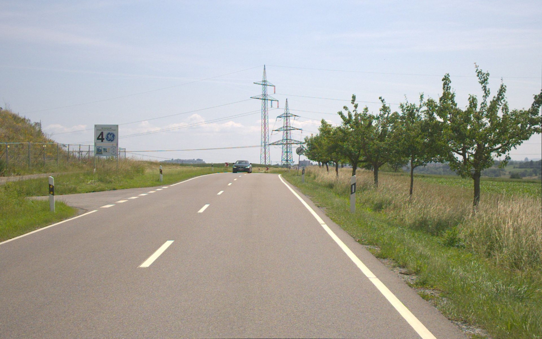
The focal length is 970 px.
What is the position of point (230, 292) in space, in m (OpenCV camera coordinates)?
(-0.44, 1.42, 10.92)

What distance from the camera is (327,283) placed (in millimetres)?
11797

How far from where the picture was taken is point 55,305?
32.4ft

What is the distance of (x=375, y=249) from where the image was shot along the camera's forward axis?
16.5m

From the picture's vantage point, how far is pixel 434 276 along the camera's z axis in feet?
39.4

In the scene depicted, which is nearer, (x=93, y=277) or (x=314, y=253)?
(x=93, y=277)

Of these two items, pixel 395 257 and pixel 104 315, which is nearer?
pixel 104 315

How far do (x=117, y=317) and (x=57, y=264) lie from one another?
16.0ft

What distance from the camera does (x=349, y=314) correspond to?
9.45 meters

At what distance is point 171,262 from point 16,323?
5058 millimetres

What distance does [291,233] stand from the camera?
754 inches

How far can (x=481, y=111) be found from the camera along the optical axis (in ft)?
73.7

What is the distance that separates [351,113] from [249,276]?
3173 cm

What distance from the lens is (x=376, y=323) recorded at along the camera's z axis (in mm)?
9050

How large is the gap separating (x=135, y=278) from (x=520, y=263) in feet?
21.1

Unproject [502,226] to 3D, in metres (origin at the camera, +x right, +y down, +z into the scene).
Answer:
(4.22, 1.10, 17.54)

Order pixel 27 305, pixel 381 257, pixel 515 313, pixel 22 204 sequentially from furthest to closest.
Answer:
pixel 22 204, pixel 381 257, pixel 27 305, pixel 515 313

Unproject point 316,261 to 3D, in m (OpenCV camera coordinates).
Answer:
(0.70, 1.40, 14.32)

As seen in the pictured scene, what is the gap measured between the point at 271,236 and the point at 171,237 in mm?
1915

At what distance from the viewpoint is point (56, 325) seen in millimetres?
8732

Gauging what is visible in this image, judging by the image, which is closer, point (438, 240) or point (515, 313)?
point (515, 313)

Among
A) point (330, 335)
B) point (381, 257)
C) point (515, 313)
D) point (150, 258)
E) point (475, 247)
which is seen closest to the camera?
point (330, 335)

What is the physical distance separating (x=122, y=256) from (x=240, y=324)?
20.9 feet
